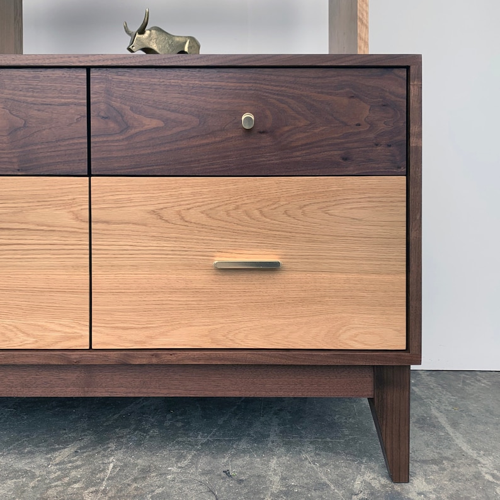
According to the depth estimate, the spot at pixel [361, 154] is 117.0 centimeters from the camera.
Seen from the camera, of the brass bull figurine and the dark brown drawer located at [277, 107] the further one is the brass bull figurine.
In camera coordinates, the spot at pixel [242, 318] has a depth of 117.9 centimeters.
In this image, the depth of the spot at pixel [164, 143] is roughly 117.6 centimeters.
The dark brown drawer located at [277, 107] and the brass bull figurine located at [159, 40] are 38.0 centimeters apart.
